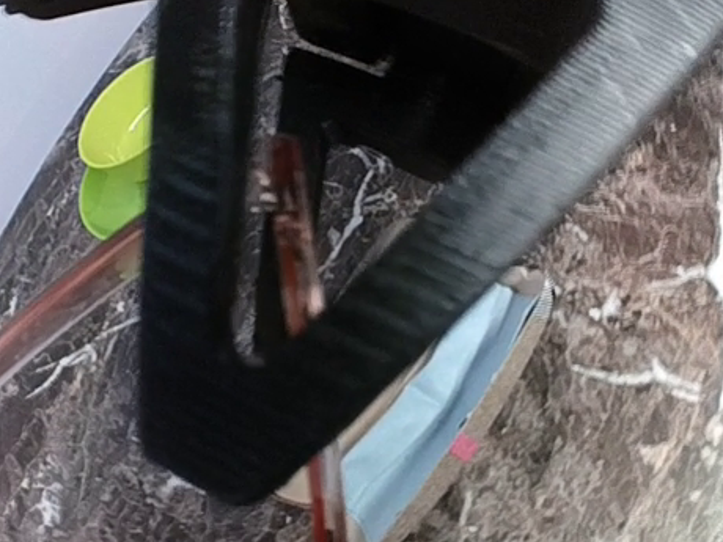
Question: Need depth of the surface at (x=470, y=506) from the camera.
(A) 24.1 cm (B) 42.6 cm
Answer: (A) 24.1 cm

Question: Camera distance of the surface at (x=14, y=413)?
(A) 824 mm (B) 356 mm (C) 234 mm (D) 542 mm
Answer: (B) 356 mm

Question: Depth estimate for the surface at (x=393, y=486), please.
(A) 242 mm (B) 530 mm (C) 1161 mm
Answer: (A) 242 mm

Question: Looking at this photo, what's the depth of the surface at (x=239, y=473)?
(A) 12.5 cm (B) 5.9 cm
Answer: (B) 5.9 cm

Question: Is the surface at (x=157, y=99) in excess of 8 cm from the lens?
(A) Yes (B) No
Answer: (B) No

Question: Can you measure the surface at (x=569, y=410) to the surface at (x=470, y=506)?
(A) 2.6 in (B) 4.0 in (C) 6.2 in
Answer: (A) 2.6 in

